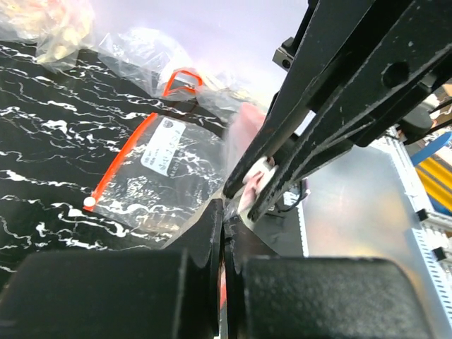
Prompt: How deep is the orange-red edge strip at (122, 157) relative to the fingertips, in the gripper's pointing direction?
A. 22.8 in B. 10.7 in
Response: B

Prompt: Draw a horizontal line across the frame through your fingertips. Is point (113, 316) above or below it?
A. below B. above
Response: A

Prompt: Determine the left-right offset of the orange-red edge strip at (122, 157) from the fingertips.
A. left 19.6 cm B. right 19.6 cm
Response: A

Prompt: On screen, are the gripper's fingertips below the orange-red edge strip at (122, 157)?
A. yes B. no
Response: A

